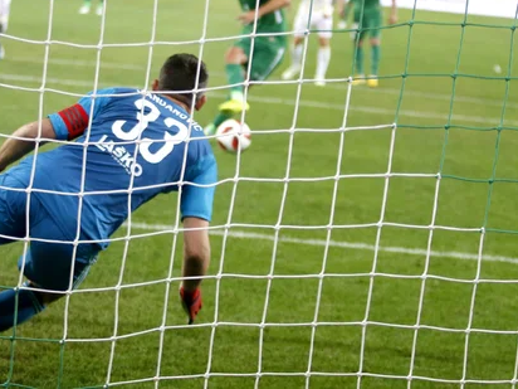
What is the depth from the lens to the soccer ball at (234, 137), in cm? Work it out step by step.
Edges: (214, 135), (250, 135)
Real span parallel to the image plane ~ 30.3 cm
Span in pixels = 250 - 214 = 36 px
Focal length ~ 960 px
Depth = focal length * real span / span in pixels = 960 * 30.3 / 36 = 808.0 cm
